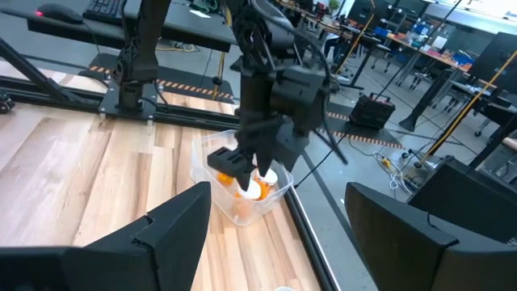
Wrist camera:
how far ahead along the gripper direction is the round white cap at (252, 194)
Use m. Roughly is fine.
0.33 m.

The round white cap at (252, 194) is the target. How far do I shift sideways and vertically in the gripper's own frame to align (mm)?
19 mm left and 197 mm down.

